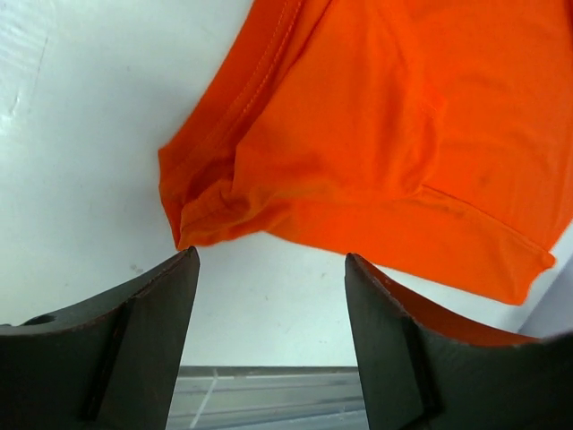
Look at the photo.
Judging by eye, the orange t-shirt located at x=386, y=135 is 28.4 cm from the camera.
The metal rail located at x=269, y=393 sits 36.6 cm from the camera.
In camera coordinates, point x=90, y=108 has a depth of 18.5 cm.
The photo places point x=352, y=161 at a depth of 28.0 cm.
Of point x=379, y=47 and point x=21, y=90, the camera is farther from point x=379, y=47.
Comparing point x=336, y=109 and point x=143, y=150, the smaller distance from the camera belongs to point x=143, y=150.
The camera sees point x=200, y=325 at a depth of 28.4 cm.
